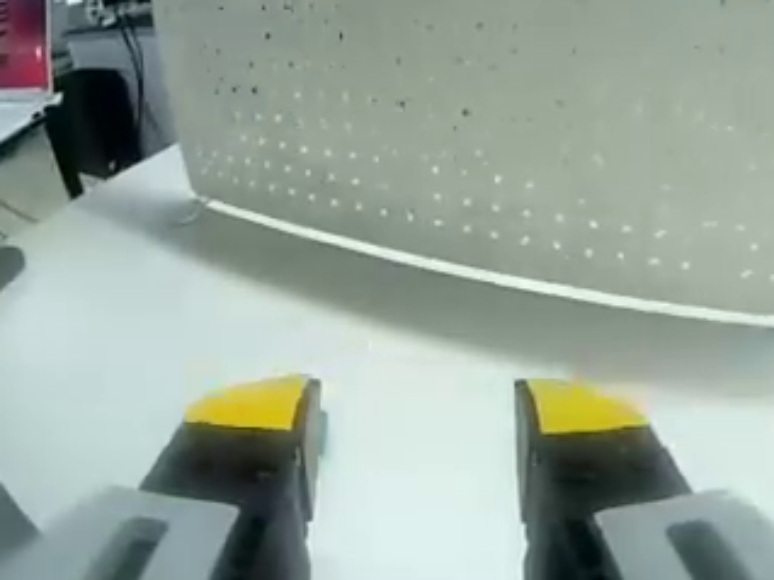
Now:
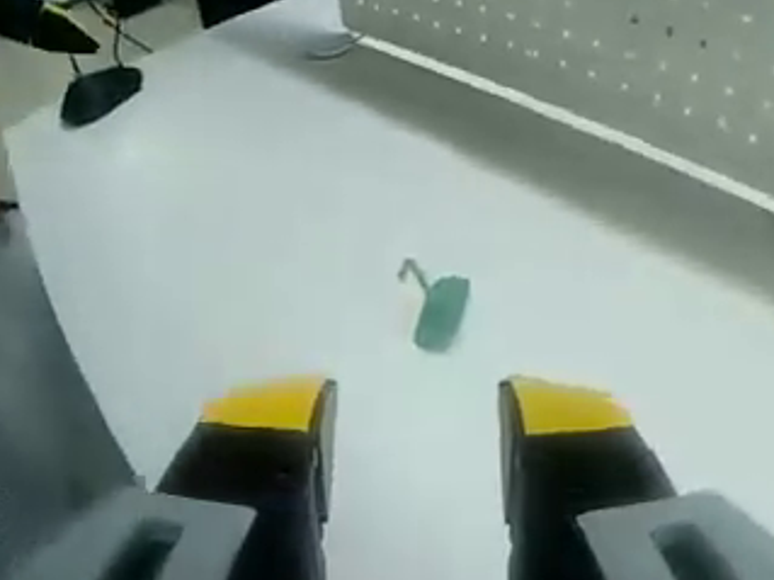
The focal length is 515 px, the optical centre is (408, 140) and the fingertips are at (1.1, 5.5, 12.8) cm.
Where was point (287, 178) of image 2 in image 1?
[167, 344]
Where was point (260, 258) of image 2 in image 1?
[159, 415]
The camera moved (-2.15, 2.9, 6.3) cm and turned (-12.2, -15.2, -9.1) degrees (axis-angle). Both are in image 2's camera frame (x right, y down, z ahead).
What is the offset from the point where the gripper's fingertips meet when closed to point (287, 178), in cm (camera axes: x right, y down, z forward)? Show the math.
Match in image 1: (167, 344)
Lens distortion: too large to triangulate
Depth by eye ≈ 36.1 cm
Right of the camera ≈ -8.7 cm
Down from the camera ≈ 2.7 cm
From the fingertips = (right, down, depth) - fingertips = (-8.7, 2.7, 36.1) - (1.1, 5.5, 12.8) = (-9.8, -2.8, 23.3) cm
Between the fingers? no
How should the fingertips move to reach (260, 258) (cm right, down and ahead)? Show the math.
Match in image 1: (159, 415)
Lens distortion: too large to triangulate
Depth by eye ≈ 29.7 cm
Right of the camera ≈ -8.9 cm
Down from the camera ≈ 7.1 cm
From the fingertips = (right, down, depth) - fingertips = (-8.9, 7.1, 29.7) - (1.1, 5.5, 12.8) = (-10.0, 1.6, 16.9) cm
Between the fingers? no
